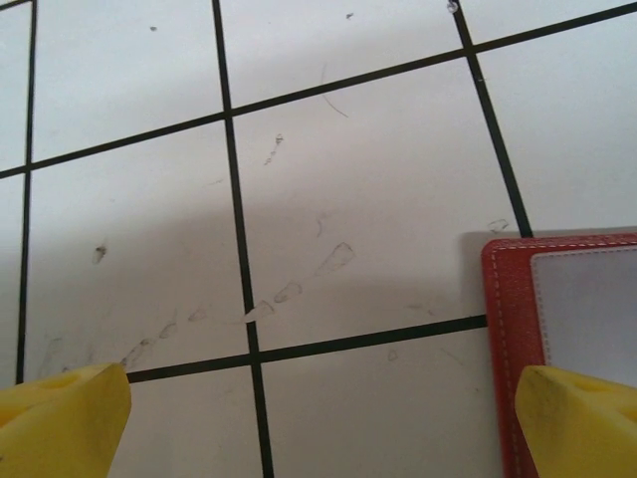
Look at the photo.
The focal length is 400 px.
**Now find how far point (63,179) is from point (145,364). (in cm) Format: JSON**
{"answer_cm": 9.4}

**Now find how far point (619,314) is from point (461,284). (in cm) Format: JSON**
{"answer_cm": 4.7}

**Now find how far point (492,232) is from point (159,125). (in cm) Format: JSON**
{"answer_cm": 14.3}

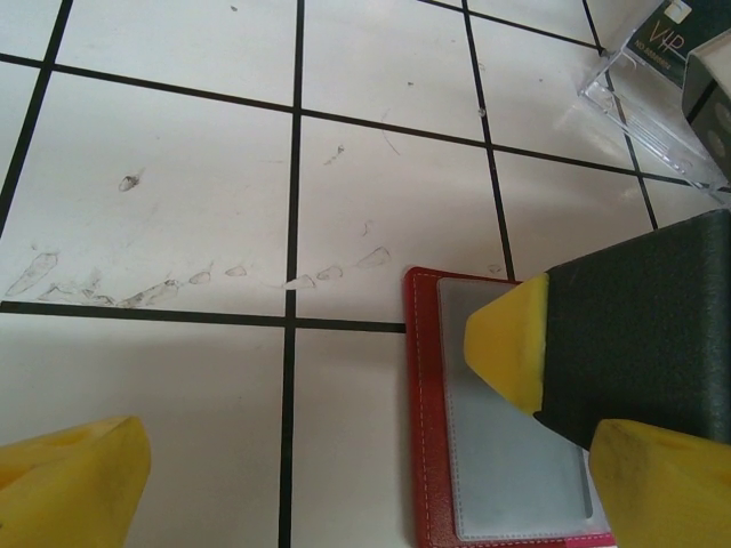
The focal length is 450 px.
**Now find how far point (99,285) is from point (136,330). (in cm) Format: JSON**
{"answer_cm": 2.0}

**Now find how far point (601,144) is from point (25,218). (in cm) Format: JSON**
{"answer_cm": 28.3}

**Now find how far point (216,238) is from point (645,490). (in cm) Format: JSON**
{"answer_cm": 15.1}

